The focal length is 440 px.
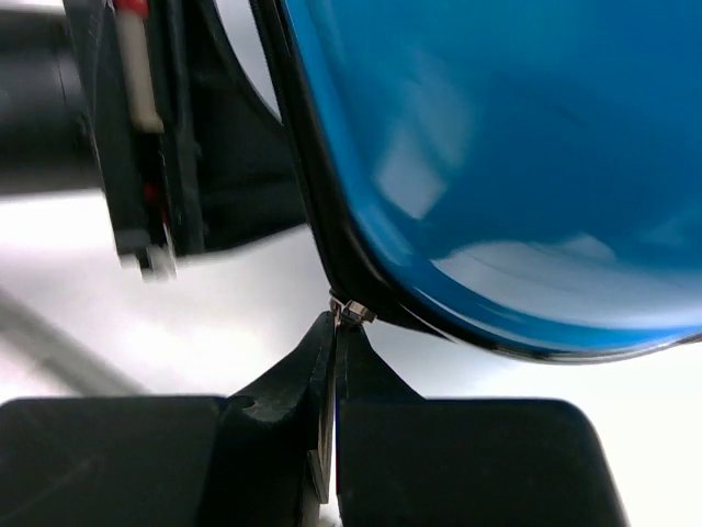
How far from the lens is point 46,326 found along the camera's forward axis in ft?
0.86

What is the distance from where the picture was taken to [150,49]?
11.0cm

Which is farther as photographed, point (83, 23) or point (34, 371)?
point (34, 371)

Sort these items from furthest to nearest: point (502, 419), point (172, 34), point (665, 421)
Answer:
point (665, 421)
point (172, 34)
point (502, 419)

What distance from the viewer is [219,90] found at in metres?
0.13

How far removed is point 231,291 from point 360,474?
0.24 metres

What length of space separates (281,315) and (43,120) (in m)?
0.16

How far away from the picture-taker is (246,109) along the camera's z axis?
5.50 inches

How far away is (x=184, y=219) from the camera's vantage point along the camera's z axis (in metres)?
0.14

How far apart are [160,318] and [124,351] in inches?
1.14

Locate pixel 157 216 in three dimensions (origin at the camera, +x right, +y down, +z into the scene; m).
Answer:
(-0.059, -0.015, 0.129)

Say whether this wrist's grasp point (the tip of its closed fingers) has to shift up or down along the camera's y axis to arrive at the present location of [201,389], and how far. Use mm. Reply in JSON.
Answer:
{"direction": "down", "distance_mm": 51}

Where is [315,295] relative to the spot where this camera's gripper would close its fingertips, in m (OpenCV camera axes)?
(-0.017, -0.002, 0.102)

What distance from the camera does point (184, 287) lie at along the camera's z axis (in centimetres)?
25.9

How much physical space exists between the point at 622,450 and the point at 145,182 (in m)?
0.26

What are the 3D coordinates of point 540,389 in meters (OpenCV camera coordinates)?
(0.101, 0.066, 0.233)

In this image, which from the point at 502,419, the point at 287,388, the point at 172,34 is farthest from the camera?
the point at 172,34

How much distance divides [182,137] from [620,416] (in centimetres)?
24.6

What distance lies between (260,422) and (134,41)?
0.11 m

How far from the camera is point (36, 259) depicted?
0.27m

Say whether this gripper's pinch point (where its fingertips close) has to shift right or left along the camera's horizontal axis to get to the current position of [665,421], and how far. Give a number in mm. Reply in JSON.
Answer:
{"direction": "right", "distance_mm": 169}

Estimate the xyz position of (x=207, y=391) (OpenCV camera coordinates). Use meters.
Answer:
(-0.083, 0.072, 0.248)

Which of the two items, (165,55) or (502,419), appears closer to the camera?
(502,419)

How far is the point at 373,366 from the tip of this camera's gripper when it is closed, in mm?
54

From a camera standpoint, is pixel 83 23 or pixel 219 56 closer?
pixel 83 23

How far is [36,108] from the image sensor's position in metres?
0.11

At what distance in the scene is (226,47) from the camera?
128 mm
